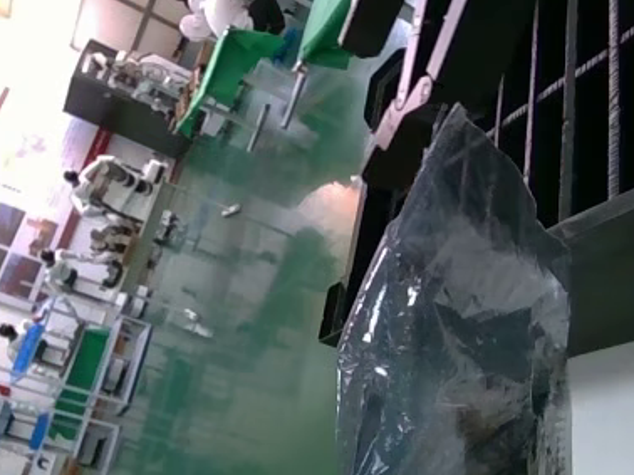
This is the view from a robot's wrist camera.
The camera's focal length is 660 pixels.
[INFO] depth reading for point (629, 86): 0.4 m
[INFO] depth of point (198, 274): 5.9 m
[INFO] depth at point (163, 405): 5.3 m
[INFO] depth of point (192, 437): 4.3 m
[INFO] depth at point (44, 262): 7.3 m
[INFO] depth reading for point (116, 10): 8.2 m
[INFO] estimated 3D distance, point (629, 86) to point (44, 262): 7.5 m
